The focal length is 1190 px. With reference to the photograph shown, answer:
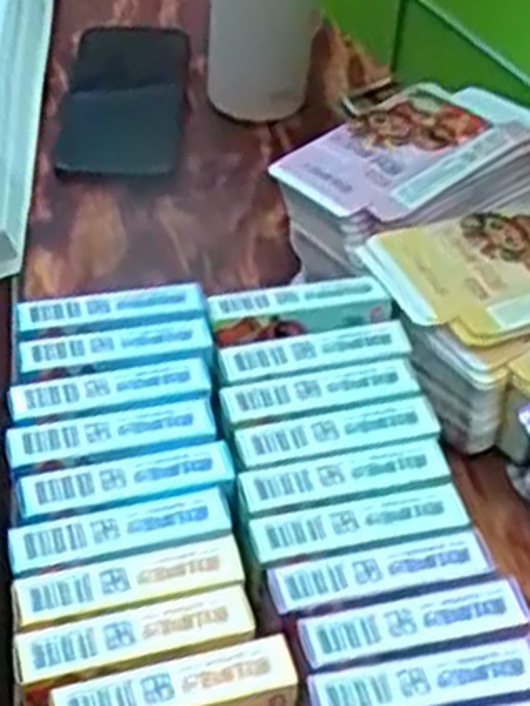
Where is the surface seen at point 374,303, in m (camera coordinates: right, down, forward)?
(0.053, -0.024, 0.588)

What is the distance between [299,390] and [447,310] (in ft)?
0.300

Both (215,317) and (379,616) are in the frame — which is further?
(215,317)

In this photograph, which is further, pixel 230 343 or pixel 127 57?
pixel 127 57

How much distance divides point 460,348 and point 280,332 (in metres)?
0.086

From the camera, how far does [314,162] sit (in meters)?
0.667

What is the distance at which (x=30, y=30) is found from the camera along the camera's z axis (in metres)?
0.757

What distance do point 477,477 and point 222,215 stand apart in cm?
22.8

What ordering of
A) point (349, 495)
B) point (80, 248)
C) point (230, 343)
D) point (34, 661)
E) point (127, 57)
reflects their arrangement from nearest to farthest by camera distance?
1. point (34, 661)
2. point (349, 495)
3. point (230, 343)
4. point (80, 248)
5. point (127, 57)

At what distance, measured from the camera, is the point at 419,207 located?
642mm

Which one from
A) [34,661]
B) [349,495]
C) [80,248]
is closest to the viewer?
[34,661]

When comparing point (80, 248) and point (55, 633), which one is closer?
point (55, 633)

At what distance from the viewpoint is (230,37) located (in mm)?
750

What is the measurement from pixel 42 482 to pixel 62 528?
2.7 centimetres

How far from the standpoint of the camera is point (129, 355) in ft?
1.835

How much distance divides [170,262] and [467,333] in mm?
194

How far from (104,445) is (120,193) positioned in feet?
0.819

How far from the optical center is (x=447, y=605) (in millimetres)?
481

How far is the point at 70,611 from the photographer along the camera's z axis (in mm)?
468

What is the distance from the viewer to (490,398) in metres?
0.582

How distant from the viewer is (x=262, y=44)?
29.77 inches

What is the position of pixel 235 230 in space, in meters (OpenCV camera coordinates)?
(-0.017, -0.073, 0.711)

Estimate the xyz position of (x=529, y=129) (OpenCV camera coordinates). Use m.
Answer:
(0.147, -0.125, 0.671)
